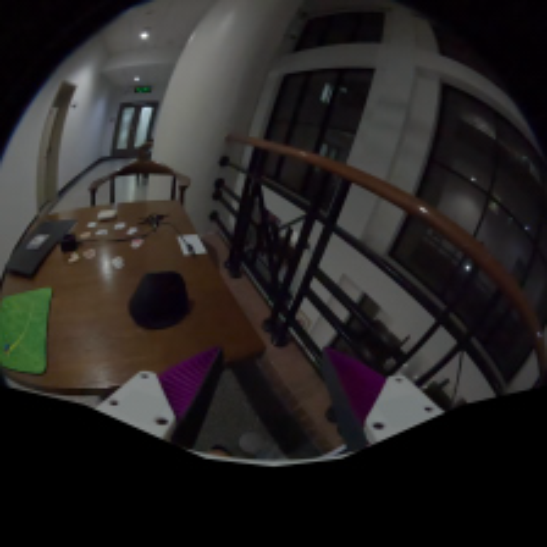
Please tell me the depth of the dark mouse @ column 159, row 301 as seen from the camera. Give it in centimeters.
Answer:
30.8 centimeters.
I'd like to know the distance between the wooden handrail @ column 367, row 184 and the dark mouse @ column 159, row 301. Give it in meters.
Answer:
0.601 meters.
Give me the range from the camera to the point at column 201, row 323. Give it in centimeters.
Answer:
34.1 centimeters.
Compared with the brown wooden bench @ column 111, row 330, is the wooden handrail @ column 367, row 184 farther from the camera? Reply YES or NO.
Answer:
YES.
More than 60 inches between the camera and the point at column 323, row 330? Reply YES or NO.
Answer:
YES.
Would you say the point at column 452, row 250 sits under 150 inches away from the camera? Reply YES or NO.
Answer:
YES.
